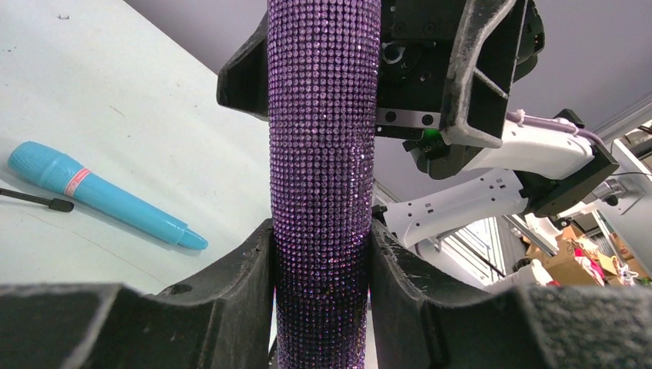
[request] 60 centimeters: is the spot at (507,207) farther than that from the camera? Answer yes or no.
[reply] no
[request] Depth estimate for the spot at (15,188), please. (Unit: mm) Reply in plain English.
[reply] The spot at (15,188) appears at a camera distance of 374 millimeters.
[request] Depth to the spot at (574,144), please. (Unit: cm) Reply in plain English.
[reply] From the viewpoint of this photo, the spot at (574,144) is 37 centimeters away.
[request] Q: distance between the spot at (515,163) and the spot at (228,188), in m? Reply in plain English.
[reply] The distance from the spot at (515,163) to the spot at (228,188) is 0.42 meters.
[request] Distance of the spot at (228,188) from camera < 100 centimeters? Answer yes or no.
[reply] yes
